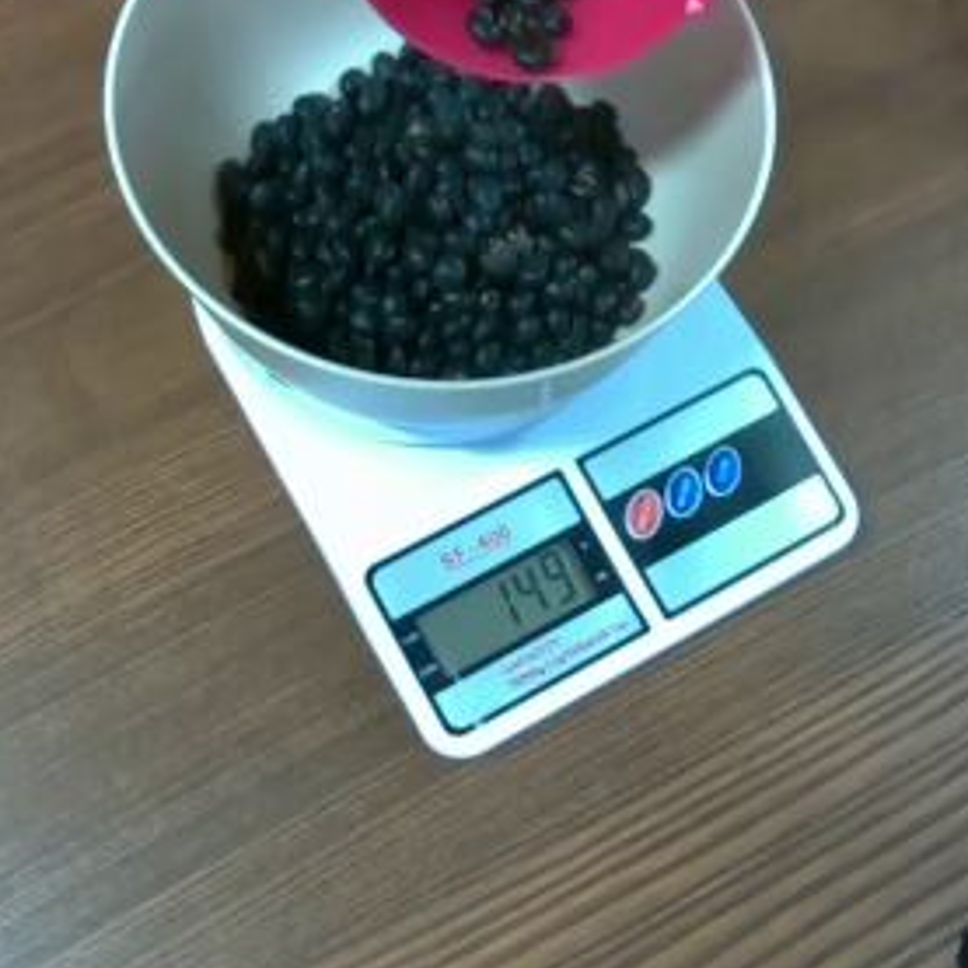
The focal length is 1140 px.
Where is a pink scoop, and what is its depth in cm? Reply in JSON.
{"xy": [620, 33], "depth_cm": 26.0}
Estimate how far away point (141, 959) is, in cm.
31.7
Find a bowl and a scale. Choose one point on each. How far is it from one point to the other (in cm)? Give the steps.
Bowl: at (246, 19), depth ~ 31.9 cm
Scale: at (550, 546), depth ~ 33.6 cm
Difference across the image ~ 17.2 cm
Depth difference = 33.6 - 31.9 = 1.7 cm
Distance = sqrt(difference across the image**2 + depth difference**2) = sqrt(17.2**2 + 1.7**2) = 17.3 cm
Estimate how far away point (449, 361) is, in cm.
32.3
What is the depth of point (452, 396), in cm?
26.4
